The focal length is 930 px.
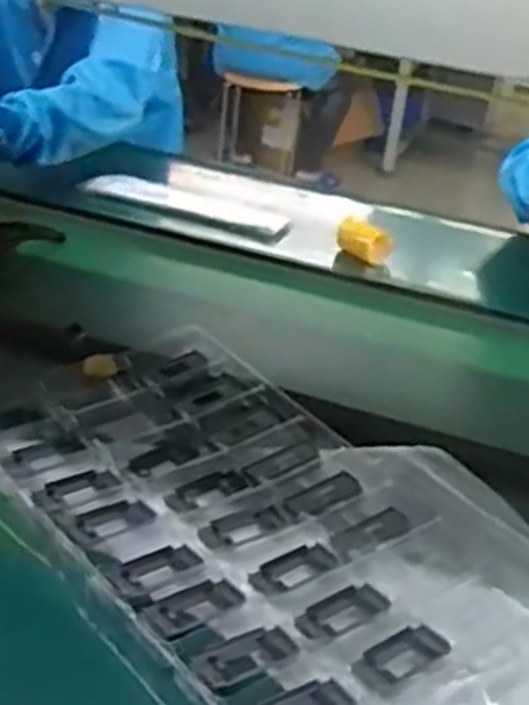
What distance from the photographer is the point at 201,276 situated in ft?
3.994

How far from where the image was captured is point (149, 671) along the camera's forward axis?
2.051 ft

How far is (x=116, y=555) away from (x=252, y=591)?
11.1 cm

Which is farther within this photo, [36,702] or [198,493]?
[198,493]

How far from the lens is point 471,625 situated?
695 millimetres

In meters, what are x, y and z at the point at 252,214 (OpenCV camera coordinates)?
(-0.018, -0.204, 1.410)

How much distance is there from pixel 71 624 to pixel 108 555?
0.071 m

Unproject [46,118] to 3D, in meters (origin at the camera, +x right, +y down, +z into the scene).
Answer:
(-0.321, -0.343, 1.418)

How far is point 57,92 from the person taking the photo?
1.463 meters

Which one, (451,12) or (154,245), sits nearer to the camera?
(451,12)

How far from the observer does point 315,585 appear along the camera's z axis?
27.85 inches

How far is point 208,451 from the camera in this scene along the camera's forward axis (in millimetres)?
856

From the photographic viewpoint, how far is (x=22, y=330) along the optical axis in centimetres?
107.1

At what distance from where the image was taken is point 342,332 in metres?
1.149

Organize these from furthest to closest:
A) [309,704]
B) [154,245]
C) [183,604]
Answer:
1. [154,245]
2. [183,604]
3. [309,704]

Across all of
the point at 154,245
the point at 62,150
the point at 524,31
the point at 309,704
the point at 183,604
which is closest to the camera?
the point at 524,31

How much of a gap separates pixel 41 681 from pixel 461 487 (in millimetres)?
415

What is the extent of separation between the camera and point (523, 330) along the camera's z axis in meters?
1.140

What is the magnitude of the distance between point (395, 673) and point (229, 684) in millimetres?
120

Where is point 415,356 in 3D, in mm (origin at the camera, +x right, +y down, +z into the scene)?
(183, 5, 1121)

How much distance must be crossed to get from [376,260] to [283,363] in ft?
0.860

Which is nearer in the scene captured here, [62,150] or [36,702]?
[36,702]

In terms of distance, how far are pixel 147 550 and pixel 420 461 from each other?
0.288 m
